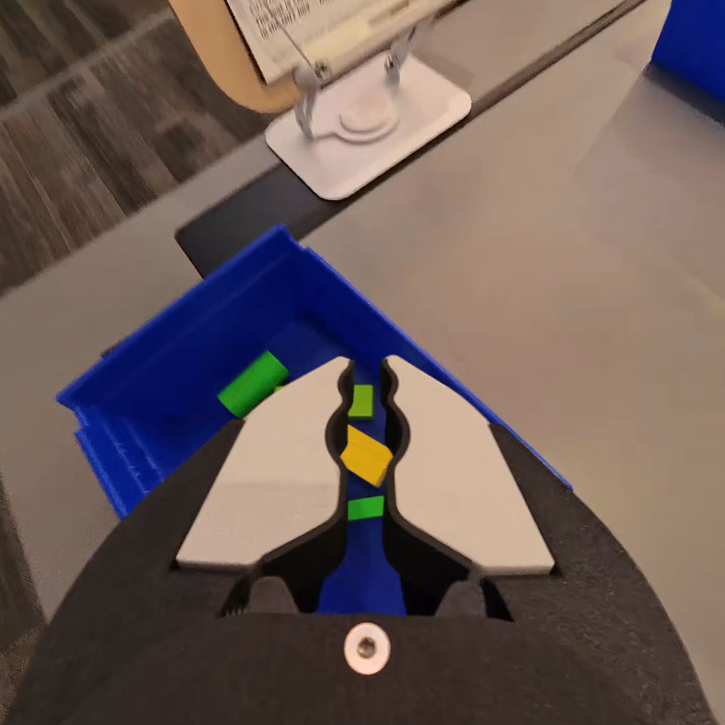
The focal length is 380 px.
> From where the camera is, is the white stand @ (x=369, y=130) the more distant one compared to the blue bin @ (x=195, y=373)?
Yes
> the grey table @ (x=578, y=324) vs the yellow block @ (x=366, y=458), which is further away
The grey table
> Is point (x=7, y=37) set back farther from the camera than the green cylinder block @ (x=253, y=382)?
Yes
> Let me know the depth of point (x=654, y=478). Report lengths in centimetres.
About 28.6 centimetres
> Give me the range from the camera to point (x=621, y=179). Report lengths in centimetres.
About 40.2 centimetres
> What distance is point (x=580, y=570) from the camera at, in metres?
About 0.060 metres
